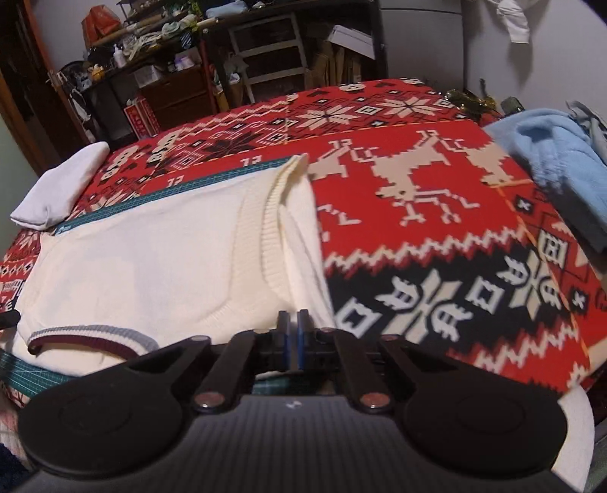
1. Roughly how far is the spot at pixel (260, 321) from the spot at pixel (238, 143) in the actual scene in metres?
0.301 m.
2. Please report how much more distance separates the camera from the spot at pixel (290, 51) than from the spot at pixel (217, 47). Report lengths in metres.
0.230 m.
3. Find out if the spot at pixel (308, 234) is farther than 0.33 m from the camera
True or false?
False.
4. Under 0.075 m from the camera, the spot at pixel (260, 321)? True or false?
False.
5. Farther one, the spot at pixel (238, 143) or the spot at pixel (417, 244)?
The spot at pixel (238, 143).
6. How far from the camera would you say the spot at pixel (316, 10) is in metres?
1.253 m.
